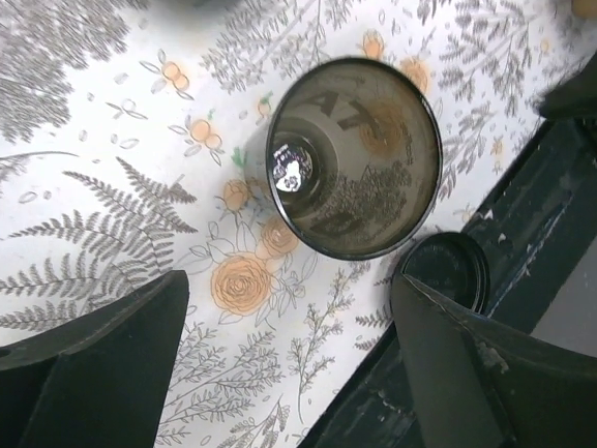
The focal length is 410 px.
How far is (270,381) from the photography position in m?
0.276

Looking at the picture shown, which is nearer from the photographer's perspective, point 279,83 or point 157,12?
point 157,12

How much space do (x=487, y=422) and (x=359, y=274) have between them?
21.7 centimetres

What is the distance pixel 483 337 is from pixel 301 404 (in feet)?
0.753

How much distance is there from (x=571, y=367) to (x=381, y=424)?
0.287m

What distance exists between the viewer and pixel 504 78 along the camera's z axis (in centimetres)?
32.9

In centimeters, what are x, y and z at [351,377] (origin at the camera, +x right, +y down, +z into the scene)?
(4.0, 11.5, 30.3)

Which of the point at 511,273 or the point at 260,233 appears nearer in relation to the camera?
the point at 260,233

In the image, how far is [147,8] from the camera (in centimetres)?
22.6

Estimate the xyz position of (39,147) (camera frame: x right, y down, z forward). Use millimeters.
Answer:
(-138, -41, 213)

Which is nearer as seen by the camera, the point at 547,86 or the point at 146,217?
the point at 146,217

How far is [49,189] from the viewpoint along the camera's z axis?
216mm

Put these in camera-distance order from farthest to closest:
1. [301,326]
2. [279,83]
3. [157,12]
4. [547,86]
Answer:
[547,86] → [301,326] → [279,83] → [157,12]

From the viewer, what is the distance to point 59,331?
3.47 inches

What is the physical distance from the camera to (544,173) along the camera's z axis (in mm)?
359

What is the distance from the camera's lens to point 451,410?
0.095 m

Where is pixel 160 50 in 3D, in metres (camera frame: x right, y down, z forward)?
(-0.078, -0.099, 0.231)

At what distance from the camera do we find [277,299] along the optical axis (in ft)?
0.894

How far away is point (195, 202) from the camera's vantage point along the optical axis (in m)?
0.246

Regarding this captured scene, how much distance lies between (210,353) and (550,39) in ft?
1.213

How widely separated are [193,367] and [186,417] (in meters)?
0.033

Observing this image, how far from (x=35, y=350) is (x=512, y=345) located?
9.4 centimetres

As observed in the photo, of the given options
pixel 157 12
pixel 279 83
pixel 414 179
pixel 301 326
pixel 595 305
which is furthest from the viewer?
pixel 595 305
